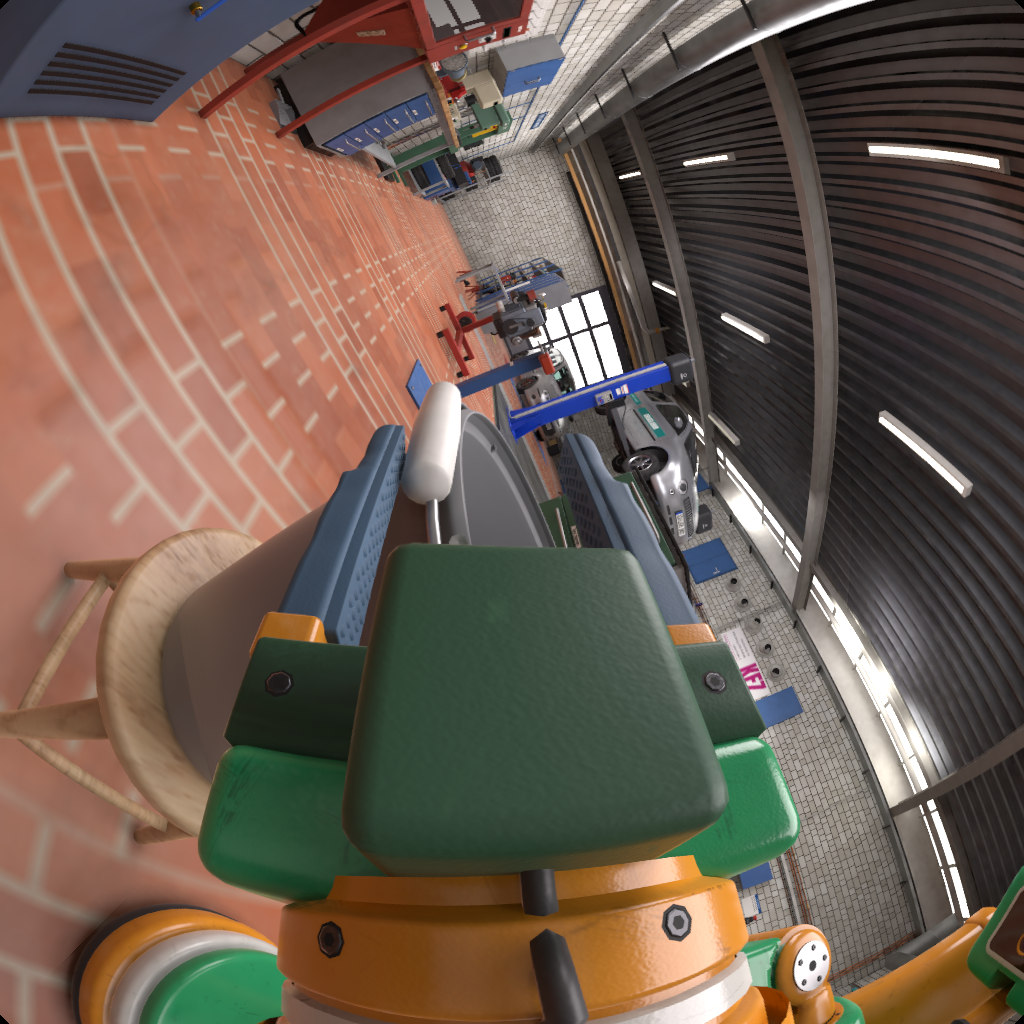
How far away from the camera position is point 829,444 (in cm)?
547.5

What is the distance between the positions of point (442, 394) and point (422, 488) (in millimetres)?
66

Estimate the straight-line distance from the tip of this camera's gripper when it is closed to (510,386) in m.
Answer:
9.47

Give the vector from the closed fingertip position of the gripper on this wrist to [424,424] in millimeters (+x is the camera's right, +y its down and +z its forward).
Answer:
(-24, -10, 0)

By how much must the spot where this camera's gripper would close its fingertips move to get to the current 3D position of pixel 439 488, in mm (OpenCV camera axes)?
(-14, 17, -20)

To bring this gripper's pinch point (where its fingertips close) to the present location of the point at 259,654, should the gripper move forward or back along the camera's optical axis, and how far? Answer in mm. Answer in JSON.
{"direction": "back", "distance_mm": 109}

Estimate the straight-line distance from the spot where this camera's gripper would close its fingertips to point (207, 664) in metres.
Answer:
0.20

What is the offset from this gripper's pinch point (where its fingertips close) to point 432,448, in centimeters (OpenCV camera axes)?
(-1.7, 0.2, -1.5)

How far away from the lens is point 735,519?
420.32 inches

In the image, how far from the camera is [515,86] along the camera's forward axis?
9.189ft

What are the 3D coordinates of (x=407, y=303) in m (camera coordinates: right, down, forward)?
(-0.810, -1.616, 3.023)

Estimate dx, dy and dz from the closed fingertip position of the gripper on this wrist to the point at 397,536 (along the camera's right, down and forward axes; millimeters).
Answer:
(-34, 35, 0)

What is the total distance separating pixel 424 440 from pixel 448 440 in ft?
0.03

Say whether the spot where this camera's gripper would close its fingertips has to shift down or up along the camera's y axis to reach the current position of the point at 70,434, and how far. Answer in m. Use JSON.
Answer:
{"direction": "up", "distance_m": 0.111}

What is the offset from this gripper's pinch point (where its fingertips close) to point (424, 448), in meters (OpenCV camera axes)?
(-0.020, 0.002, -0.015)

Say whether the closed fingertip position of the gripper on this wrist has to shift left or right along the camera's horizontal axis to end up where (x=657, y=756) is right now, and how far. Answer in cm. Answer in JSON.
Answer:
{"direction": "right", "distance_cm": 2.3}

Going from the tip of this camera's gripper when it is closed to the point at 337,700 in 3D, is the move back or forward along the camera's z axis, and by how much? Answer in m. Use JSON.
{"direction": "back", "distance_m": 0.113}

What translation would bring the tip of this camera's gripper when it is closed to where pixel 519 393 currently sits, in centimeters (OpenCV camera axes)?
(19.7, -290.7, 1026.9)

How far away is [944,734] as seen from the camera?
3.31 m
